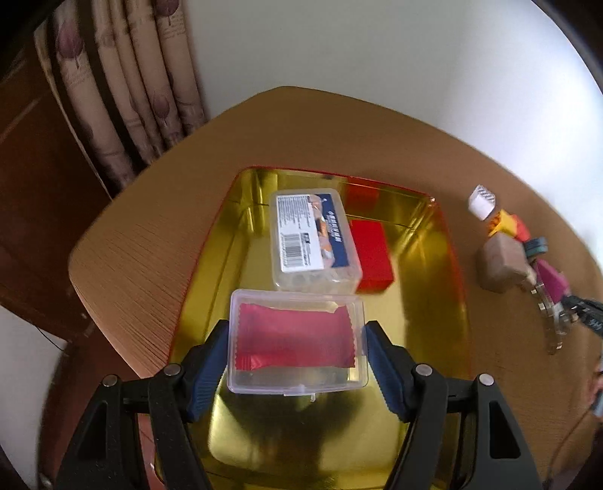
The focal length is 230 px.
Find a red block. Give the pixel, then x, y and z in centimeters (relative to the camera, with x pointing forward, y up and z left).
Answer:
(371, 256), at (18.2, 0.3, -5.8)

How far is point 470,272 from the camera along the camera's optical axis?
201 millimetres

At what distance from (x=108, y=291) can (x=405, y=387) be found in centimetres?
26.7

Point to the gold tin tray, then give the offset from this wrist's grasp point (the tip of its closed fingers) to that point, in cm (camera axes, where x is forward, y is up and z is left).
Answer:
[433,302], offset (3.5, 0.1, -11.0)

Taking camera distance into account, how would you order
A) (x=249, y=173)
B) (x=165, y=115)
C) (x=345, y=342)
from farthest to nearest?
(x=165, y=115) → (x=249, y=173) → (x=345, y=342)

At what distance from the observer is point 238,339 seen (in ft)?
0.330

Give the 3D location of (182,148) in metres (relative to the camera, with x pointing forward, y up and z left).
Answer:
(0.299, 0.176, 0.184)

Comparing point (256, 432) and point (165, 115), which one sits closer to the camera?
point (256, 432)

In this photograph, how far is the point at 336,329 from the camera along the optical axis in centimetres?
10.7

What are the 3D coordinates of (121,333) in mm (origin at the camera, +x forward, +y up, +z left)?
(164, -69, 169)

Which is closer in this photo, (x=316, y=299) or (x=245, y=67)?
(x=316, y=299)

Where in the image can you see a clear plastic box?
[298,345]

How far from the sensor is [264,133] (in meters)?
0.318

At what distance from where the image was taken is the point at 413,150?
314 millimetres

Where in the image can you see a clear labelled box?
(313, 241)

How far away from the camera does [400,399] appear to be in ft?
0.209

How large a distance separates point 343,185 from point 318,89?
441mm

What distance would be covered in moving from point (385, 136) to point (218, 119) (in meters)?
0.296

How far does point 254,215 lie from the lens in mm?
210

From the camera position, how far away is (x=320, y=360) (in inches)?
3.93

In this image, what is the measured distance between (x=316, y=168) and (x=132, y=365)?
11.57 inches
